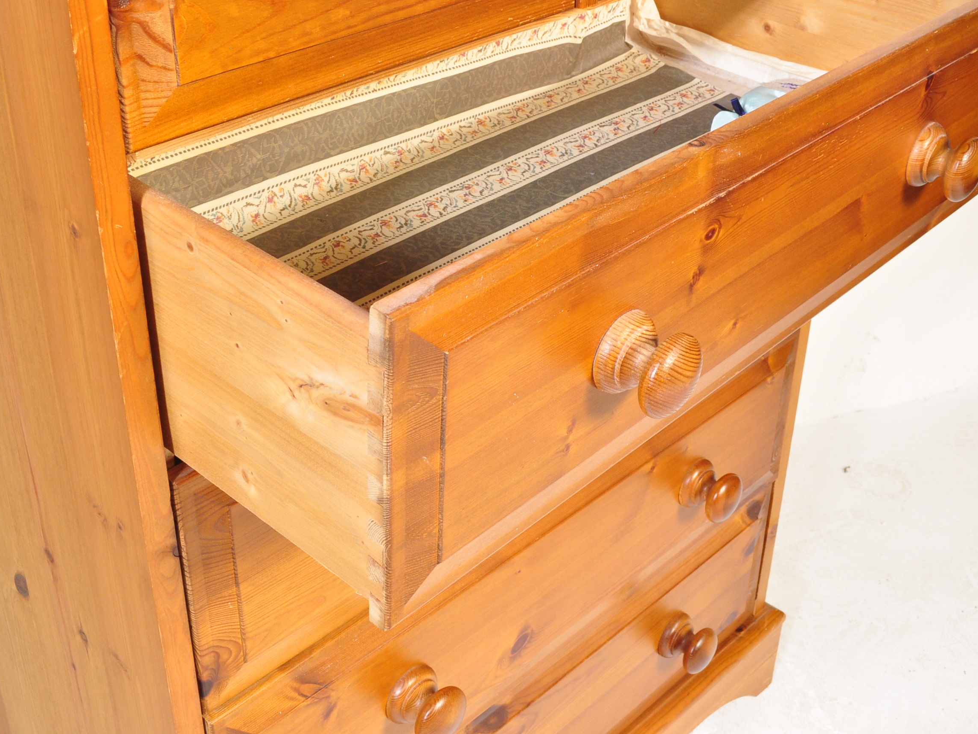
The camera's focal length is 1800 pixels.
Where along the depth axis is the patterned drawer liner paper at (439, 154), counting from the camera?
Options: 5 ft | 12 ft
5 ft
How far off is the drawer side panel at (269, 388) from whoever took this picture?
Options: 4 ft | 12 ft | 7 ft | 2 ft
4 ft
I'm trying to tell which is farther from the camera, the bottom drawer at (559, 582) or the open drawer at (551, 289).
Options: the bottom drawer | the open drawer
the bottom drawer
